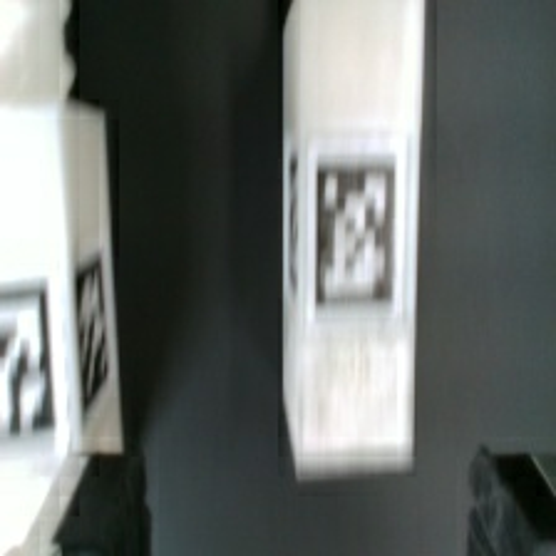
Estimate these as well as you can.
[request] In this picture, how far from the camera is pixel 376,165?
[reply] 3.7 inches.
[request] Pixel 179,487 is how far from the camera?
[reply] 4.9 inches.
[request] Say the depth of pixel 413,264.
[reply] 3.8 inches.
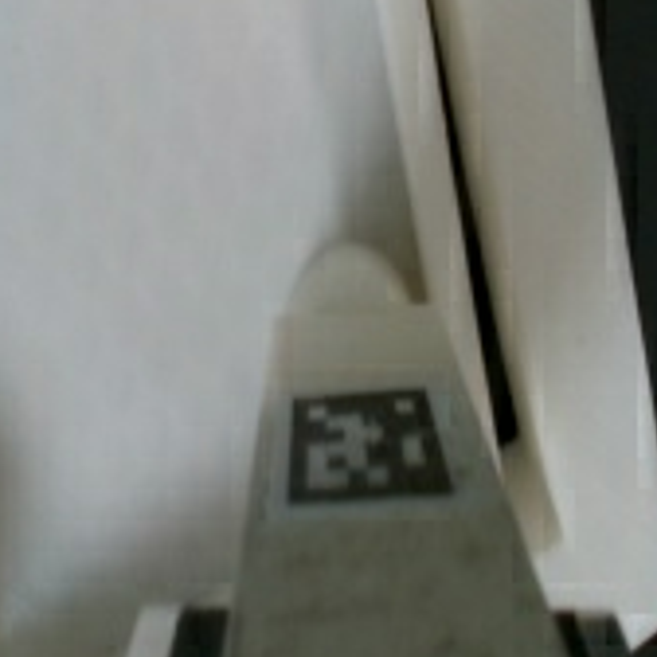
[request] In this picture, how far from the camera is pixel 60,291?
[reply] 5.4 inches.
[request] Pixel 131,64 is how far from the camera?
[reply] 5.1 inches.
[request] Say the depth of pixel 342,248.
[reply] 5.3 inches.
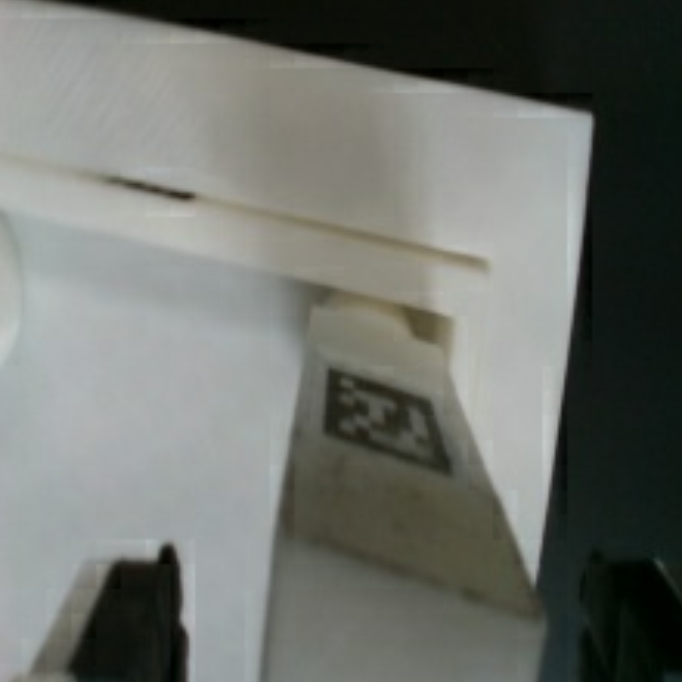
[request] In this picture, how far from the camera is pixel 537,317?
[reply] 4.6 inches.
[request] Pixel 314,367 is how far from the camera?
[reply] 3.6 inches.
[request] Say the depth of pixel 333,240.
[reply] 4.5 inches.
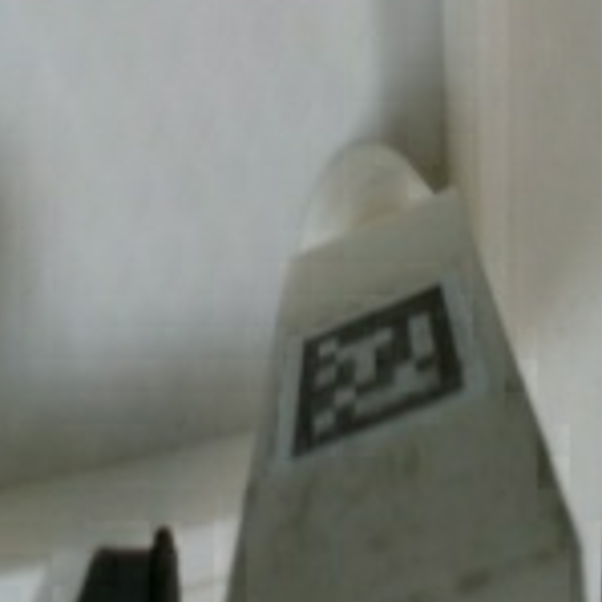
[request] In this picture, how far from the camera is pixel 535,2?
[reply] 4.6 inches.
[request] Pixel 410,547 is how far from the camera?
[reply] 2.5 inches.
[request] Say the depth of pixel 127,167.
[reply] 5.6 inches.
